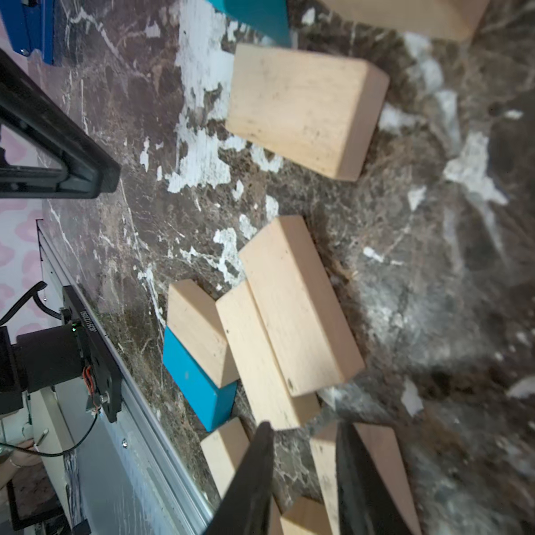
- gripper approach offset of the blue rectangle at pixel (211, 402): 52 mm
- lateral and vertical fingertip move to the tan rectangle at pixel (306, 99): 0 mm right and 90 mm up
- the tan rectangle at pixel (306, 99) forward separation from the gripper tips along the gripper's axis: 42 mm
- lateral gap from the jaws to the blue rectangle at pixel (211, 402): 50 mm left
